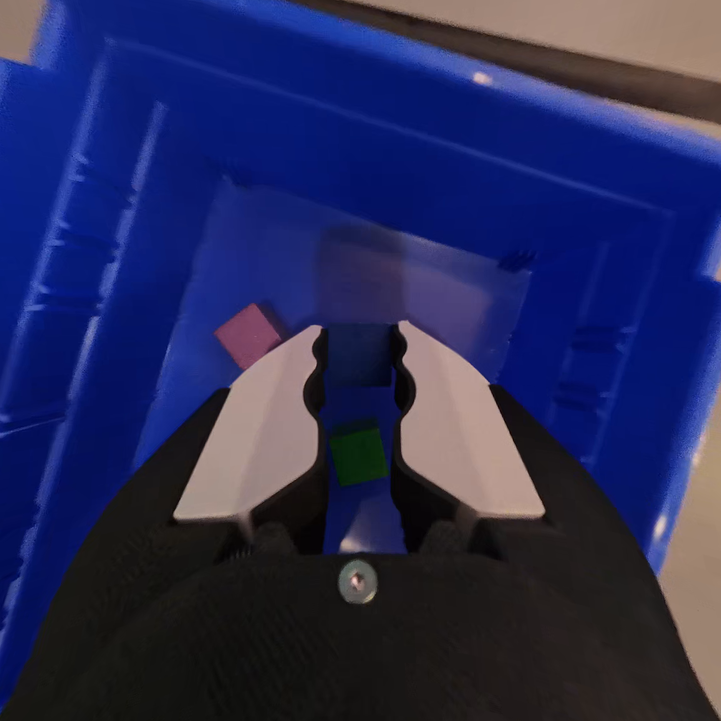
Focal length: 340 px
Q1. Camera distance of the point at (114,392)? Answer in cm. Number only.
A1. 16.4

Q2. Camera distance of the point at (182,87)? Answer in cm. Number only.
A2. 12.3

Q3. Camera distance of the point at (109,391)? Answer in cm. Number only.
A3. 16.0

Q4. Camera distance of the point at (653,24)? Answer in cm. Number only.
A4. 17.9

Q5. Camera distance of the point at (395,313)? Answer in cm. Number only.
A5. 18.8

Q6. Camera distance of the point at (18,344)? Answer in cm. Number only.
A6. 11.6

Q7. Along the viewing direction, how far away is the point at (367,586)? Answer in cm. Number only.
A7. 5.3

